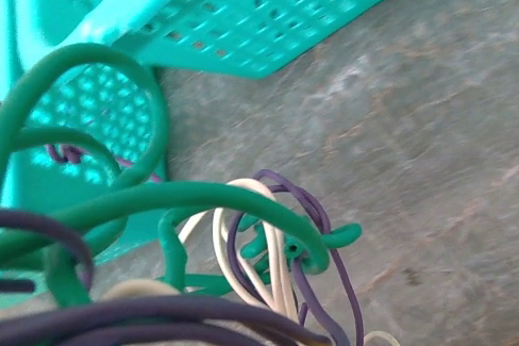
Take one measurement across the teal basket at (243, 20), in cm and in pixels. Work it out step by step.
Physical size ≈ 13.9 cm
Edges: (18, 21), (350, 21)
Size in the image = 350 - 18 = 332 px
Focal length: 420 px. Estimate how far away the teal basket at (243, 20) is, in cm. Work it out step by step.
Depth = focal length * physical size / size in the image = 420 * 13.9 / 332 = 17.6 cm
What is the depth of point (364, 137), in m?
0.195
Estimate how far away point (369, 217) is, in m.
0.189
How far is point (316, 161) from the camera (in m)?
0.208
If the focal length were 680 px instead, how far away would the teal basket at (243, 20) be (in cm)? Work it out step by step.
Depth = focal length * physical size / size in the image = 680 * 13.9 / 332 = 28.5 cm
